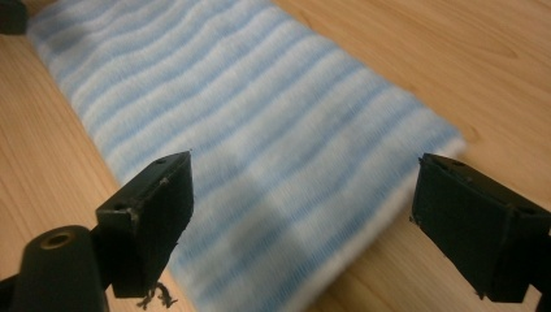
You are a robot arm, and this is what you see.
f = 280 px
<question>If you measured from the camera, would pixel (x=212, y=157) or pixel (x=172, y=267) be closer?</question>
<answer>Pixel (x=172, y=267)</answer>
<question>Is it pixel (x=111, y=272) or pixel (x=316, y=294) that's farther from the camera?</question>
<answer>Pixel (x=316, y=294)</answer>
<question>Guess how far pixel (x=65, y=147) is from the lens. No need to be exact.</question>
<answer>18 cm</answer>
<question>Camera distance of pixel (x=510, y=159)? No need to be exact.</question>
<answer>14 cm</answer>
